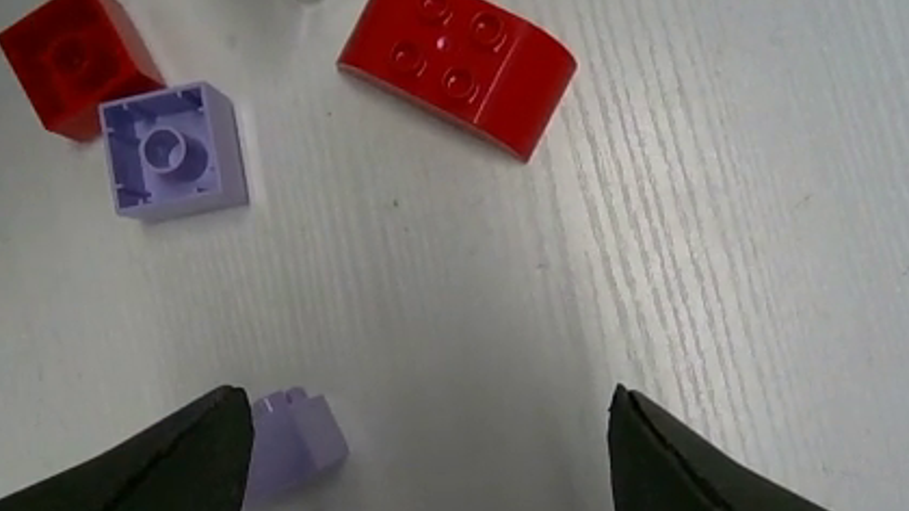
If the box drawn around the small red lego at (431, 42) is expanded until it covers the purple lego at (172, 141) too, which vertical edge of the box stays where it was, the left or right one?
Answer: Right.
From the viewpoint of someone standing in front of the camera but facing away from the lens, on which side, right or left, does the small red lego at (431, 42) sit relative to the purple lego at (172, 141)?
Answer: Right.
